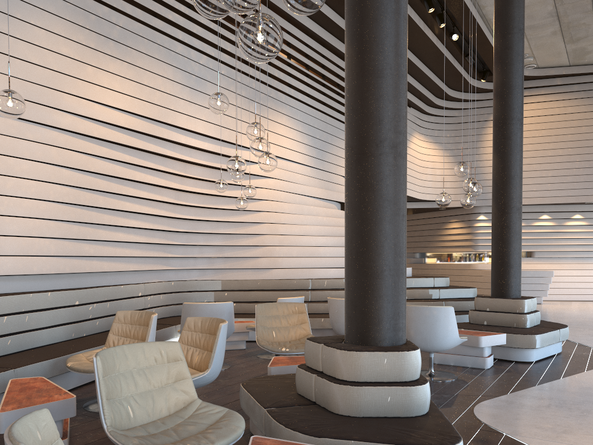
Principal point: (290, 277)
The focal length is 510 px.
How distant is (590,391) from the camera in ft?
15.3

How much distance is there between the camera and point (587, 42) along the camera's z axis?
38.1 ft

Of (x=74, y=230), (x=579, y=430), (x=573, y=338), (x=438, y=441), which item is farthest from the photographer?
(x=573, y=338)

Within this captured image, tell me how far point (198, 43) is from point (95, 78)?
182cm

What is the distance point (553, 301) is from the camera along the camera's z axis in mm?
14881

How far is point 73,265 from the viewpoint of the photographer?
5397 mm

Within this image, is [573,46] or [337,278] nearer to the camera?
[337,278]

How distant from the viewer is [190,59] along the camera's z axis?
6.55 m

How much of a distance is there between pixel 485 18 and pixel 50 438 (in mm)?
11601

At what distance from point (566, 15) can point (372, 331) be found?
34.7ft

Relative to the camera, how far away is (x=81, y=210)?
5.42 metres

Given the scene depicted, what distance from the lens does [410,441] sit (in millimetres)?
2425

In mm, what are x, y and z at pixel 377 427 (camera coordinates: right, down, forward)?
(446, 769, 2627)

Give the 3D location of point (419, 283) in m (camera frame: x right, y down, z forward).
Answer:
(2.19, 0.09, 8.68)

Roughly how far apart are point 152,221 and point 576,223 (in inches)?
490

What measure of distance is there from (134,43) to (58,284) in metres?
2.83

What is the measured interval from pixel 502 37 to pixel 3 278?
6.54m

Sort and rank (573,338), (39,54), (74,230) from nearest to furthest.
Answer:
(39,54) → (74,230) → (573,338)

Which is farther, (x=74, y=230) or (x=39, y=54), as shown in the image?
(x=74, y=230)

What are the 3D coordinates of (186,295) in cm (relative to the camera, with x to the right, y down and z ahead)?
(-158, 27, 776)

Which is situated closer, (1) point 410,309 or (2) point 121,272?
(1) point 410,309

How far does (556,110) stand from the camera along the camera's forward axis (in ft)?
44.3

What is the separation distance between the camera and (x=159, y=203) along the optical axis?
6.66 meters
